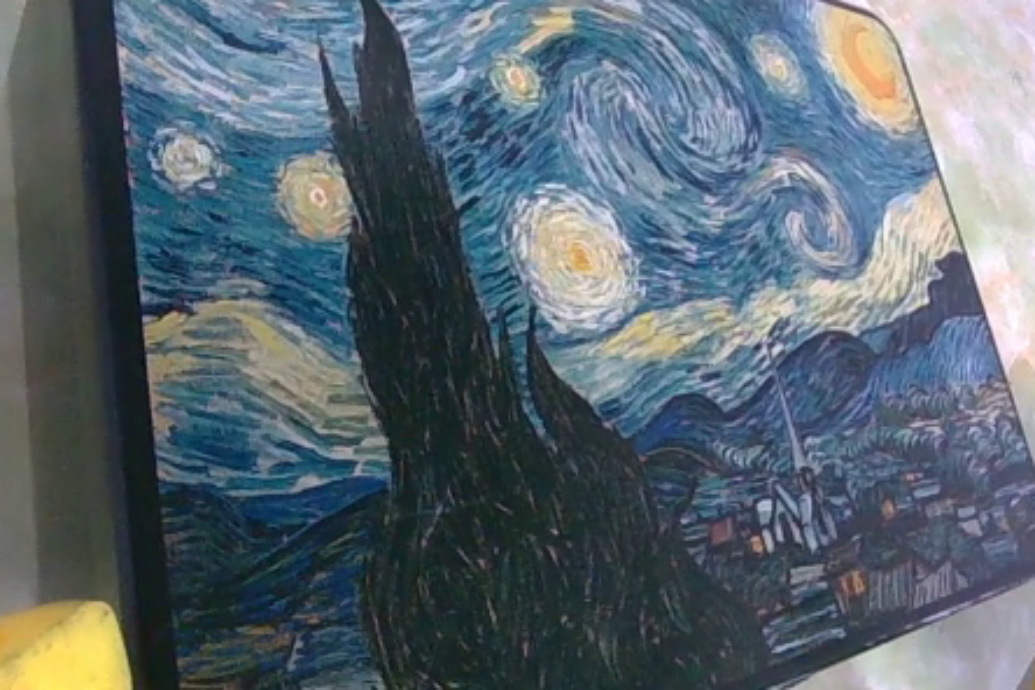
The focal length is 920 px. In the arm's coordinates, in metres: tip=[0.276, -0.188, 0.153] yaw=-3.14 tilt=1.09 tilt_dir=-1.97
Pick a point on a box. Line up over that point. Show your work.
Box: pixel (518, 287)
Spot straight below the gripper: (359, 632)
Offset right in the picture ≈ 0.023 m
Offset up in the picture ≈ 0.063 m
Picture right, in the arm's axes = (cos(yaw), sin(yaw)) = (cos(-3.14), sin(-3.14)) = (-1.000, -0.002)
Picture up, in the arm's axes = (-sin(yaw), cos(yaw)) = (0.002, -1.000)
Move = offset right · picture right + offset up · picture up = 0.023 · (-1.000, -0.002) + 0.063 · (0.002, -1.000) = (-0.023, -0.063) m
New position = tip + move = (0.276, -0.188) + (-0.023, -0.063) = (0.253, -0.251) m
Distance to move = √((-0.023)² + (-0.063)²) = 0.067 m
Already lined up (within 0.02 m)? 0.067 ≥ 0.02, so no
